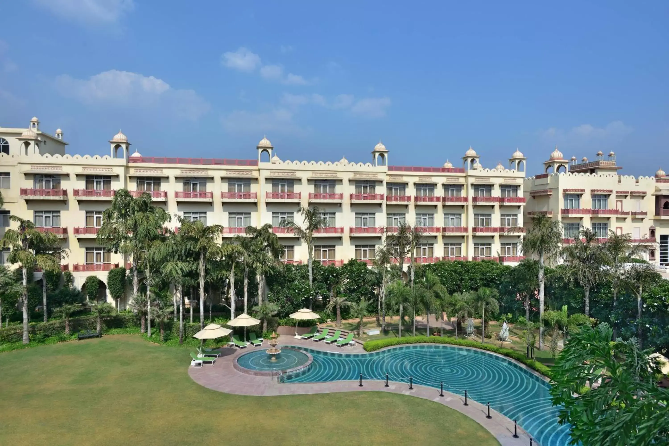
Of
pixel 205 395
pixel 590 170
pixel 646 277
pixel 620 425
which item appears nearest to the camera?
pixel 620 425

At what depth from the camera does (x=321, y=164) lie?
44656 millimetres

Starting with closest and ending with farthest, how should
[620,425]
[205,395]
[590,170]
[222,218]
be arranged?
[620,425], [205,395], [222,218], [590,170]

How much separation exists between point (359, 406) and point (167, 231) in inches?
911

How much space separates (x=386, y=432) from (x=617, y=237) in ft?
80.2

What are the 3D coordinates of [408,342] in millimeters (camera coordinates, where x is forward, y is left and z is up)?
(31578, -5733, -9244)

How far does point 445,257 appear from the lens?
157 feet

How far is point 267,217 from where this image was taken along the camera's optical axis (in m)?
43.2

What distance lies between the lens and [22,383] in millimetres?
22984

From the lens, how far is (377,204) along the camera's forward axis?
46.0 meters

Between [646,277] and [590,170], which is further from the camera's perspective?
[590,170]

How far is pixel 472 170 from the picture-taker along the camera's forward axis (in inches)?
1907

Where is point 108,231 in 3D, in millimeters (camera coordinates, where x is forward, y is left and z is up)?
(33812, 18769, -694)

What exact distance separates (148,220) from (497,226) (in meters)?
38.0

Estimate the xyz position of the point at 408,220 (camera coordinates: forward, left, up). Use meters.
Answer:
(47.28, -8.58, 0.30)

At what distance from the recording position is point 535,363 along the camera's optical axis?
1031 inches

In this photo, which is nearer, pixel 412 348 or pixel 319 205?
pixel 412 348

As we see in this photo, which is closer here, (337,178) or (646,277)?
(646,277)

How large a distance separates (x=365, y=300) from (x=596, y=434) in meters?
28.0

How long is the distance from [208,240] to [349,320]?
638 inches

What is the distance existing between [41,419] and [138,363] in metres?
7.88

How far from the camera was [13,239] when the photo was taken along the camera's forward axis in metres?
29.9

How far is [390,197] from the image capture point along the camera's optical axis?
46281mm
